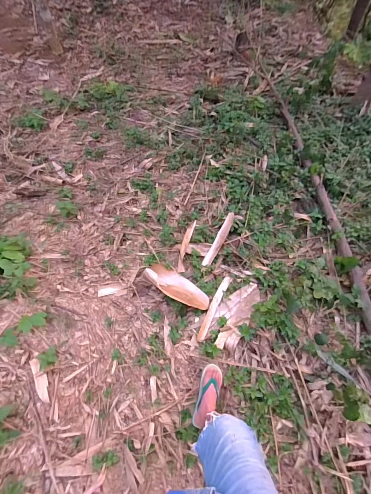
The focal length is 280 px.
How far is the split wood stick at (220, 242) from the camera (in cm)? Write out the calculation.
Edges: (233, 213), (204, 266)
Actual size ≈ 36.4 cm
Size in the image = sqrt((233 - 204)^2 + (266 - 213)^2) = 60 px
Depth = focal length * actual size / size in the image = 280 * 36.4 / 60 = 169.9 cm
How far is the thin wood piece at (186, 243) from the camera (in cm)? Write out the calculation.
Edges: (192, 222), (179, 273)
Actual size ≈ 30.8 cm
Size in the image = sqrt((192 - 179)^2 + (273 - 222)^2) = 53 px
Depth = focal length * actual size / size in the image = 280 * 30.8 / 53 = 162.7 cm
